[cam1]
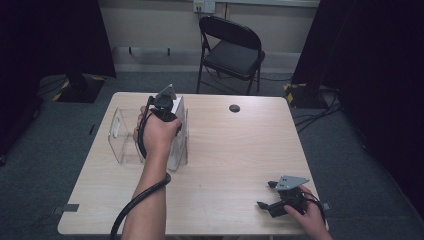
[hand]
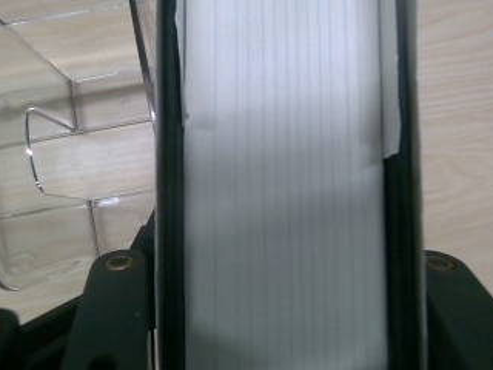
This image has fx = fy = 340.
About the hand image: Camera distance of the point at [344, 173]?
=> 0.06m, roughly.
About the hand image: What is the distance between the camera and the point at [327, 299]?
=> 0.06m.
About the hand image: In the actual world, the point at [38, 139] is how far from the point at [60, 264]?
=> approx 0.10m
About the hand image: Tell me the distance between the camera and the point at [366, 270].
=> I'd say 0.06m.
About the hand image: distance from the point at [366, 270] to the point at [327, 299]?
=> I get 0.01m.
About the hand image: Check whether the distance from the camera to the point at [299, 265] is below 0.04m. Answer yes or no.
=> No
